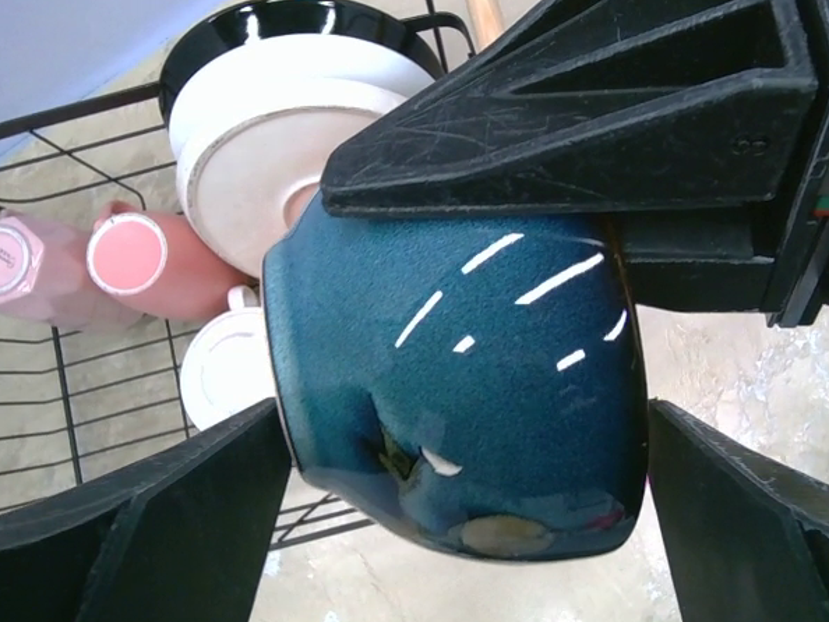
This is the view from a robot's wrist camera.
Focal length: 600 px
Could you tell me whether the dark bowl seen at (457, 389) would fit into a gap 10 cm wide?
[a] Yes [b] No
a
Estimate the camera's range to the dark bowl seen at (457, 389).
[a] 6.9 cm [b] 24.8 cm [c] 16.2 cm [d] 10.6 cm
d
